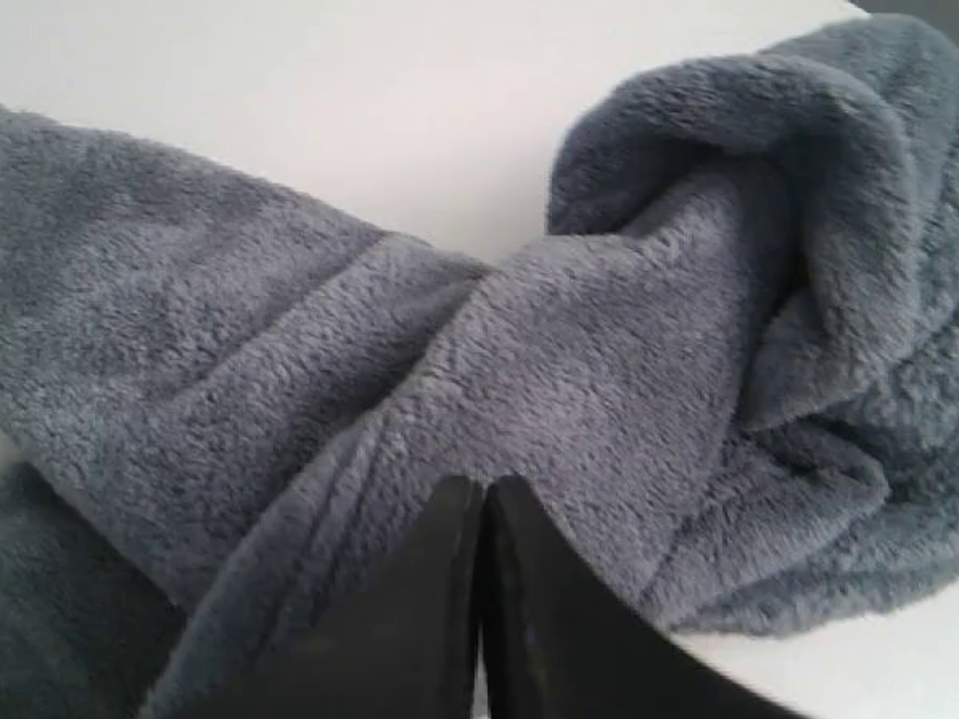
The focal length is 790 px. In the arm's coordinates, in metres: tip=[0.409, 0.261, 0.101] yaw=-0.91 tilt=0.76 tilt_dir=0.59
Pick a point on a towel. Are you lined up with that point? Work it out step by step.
Towel: at (729, 365)
Going straight down, the gripper lands at: (439, 630)
Offset right in the picture ≈ 0.060 m
Offset up in the picture ≈ 0.052 m
Picture right, in the arm's axes = (cos(yaw), sin(yaw)) = (cos(-0.91), sin(-0.91)) = (0.614, -0.790)
Picture up, in the arm's axes = (-sin(yaw), cos(yaw)) = (0.790, 0.614)
Move = offset right × picture right + offset up × picture up = 0.060 × (0.614, -0.790) + 0.052 × (0.790, 0.614) = (0.078, -0.015) m
Goal = tip + move = (0.409, 0.261) + (0.078, -0.015) = (0.487, 0.246) m
Distance to move = √(0.078² + (-0.015)²) = 0.079 m
Lined up (within 0.02 m)? 0.079 ≥ 0.02, so no
